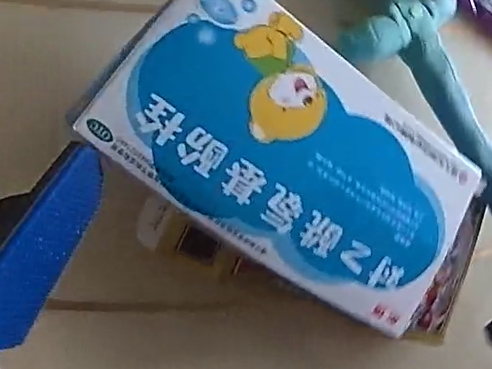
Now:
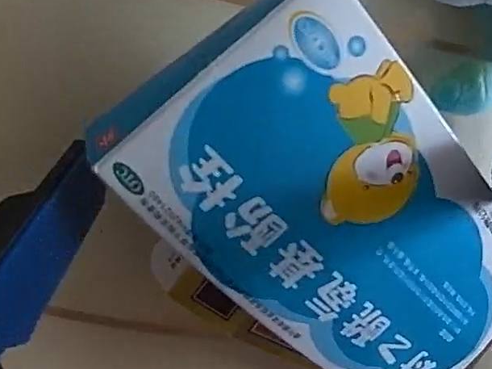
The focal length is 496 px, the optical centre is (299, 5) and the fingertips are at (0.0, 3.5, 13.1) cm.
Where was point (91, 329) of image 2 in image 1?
[98, 316]
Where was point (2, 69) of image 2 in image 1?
out of view
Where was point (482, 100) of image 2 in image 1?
[376, 45]
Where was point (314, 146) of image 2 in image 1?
[233, 82]
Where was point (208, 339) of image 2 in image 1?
[206, 310]
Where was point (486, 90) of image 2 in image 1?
[378, 36]
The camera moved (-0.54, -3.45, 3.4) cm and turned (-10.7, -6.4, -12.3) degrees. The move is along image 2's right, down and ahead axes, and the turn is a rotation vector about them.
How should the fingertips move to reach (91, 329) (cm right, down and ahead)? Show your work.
Match in image 1: (98, 316)
Lens distortion: too large to triangulate
Depth by eye ~ 11.2 cm
Right of the camera ~ -6.0 cm
Down from the camera ~ 9.4 cm
Offset = (right, down, depth) - fingertips = (-6.0, 9.4, 11.2) - (0.0, 3.5, 13.1) = (-6.0, 5.9, -1.9) cm
Would the fingertips close on that exact spot? no
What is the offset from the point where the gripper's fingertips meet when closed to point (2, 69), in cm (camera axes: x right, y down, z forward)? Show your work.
Match in image 1: out of view, so can't triangulate
Depth by eye ~ 11.1 cm
Right of the camera ~ -7.7 cm
Down from the camera ~ 1.6 cm
Offset = (right, down, depth) - fingertips = (-7.7, 1.6, 11.1) - (0.0, 3.5, 13.1) = (-7.7, -1.9, -2.0) cm
Would the fingertips close on that exact spot? no
